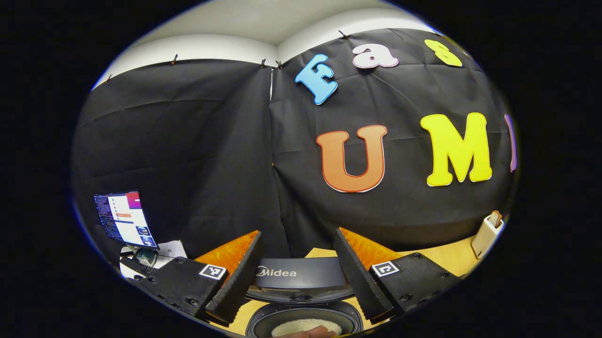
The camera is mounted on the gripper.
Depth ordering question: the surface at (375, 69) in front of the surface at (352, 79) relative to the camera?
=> yes
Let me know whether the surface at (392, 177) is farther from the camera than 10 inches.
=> yes
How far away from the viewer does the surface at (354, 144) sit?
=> ~22.1 inches
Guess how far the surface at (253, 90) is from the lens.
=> ~29.6 inches
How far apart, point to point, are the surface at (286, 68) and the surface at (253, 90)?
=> ~11.4 inches
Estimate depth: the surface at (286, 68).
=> ~30.6 inches
